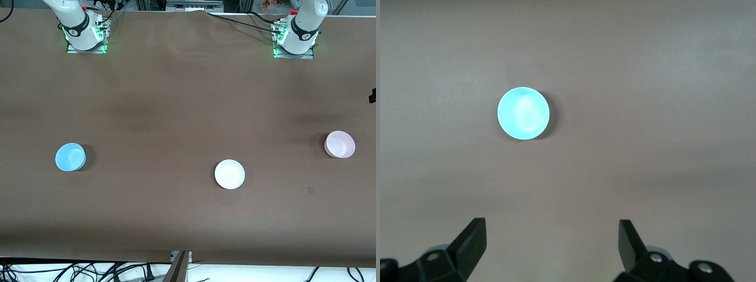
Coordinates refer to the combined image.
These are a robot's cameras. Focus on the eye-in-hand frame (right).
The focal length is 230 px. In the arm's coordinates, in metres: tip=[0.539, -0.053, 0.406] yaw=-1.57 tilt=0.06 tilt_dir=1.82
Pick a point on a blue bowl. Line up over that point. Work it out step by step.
Blue bowl: at (524, 113)
Spot straight below the gripper: (573, 143)
Error right in the image ≈ -0.120 m
Error up in the image ≈ 0.078 m
Image right, in the arm's axes = (cos(yaw), sin(yaw)) = (cos(-1.57), sin(-1.57)) = (0.001, -1.000)
Image up, in the arm's axes = (-sin(yaw), cos(yaw)) = (1.000, 0.001)
Move = error right * image right + error up * image up = -0.120 * (0.001, -1.000) + 0.078 * (1.000, 0.001) = (0.078, 0.120) m
Goal = tip + move = (0.539, -0.053) + (0.078, 0.120) = (0.617, 0.067) m
Length of the move = sqrt(0.078^2 + 0.120^2) = 0.143 m
Lined up before moving (within 0.02 m)? 0.143 >= 0.02, so no
